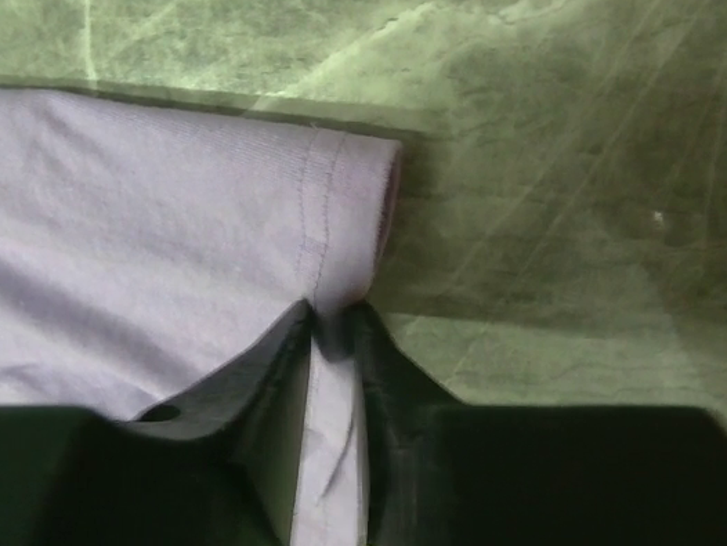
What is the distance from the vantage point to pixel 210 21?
11.9 centimetres

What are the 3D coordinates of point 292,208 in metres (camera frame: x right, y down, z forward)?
(-0.018, -0.017, 0.139)

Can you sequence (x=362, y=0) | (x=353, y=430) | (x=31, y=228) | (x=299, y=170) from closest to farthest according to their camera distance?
(x=362, y=0), (x=299, y=170), (x=31, y=228), (x=353, y=430)

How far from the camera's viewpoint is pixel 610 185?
12.2 cm

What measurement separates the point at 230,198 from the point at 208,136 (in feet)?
0.056

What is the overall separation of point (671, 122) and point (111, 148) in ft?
0.433

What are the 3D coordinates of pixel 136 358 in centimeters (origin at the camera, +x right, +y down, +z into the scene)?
(-7.7, 2.9, 18.4)

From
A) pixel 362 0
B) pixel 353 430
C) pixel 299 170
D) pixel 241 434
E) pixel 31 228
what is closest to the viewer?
pixel 241 434

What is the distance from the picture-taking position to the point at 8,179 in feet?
0.479

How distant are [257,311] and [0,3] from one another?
103 millimetres

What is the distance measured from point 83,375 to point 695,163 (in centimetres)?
20.1

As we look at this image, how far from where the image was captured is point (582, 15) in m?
0.103

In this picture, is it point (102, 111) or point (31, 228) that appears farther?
point (31, 228)

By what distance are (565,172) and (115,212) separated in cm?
11.7

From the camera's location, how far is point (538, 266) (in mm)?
138

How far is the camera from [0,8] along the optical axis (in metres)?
0.128

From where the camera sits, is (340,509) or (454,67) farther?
(340,509)

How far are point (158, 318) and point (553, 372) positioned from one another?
12.2 centimetres

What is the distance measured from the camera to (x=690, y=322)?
138 mm

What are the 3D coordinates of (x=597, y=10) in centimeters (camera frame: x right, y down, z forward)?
(4.5, -5.0, 10.2)

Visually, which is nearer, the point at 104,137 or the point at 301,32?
the point at 301,32

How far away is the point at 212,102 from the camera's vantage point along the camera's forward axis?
13.0cm

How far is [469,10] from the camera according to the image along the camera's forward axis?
0.107 meters
